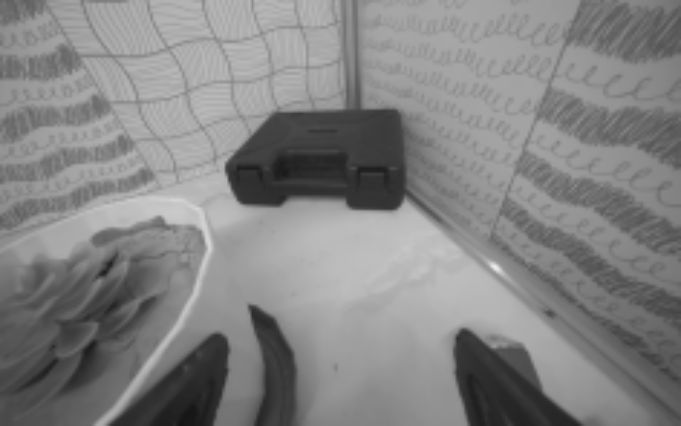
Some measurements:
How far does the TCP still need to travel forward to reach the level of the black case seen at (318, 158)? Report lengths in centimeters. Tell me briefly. Looks like 24.4 centimeters.
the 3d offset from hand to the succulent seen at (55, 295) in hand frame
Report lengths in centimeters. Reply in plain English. Looks like 10.6 centimeters to the left, 2.1 centimeters up and 0.3 centimeters forward.
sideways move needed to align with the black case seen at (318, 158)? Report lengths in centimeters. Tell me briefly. Close to 2.7 centimeters to the left.
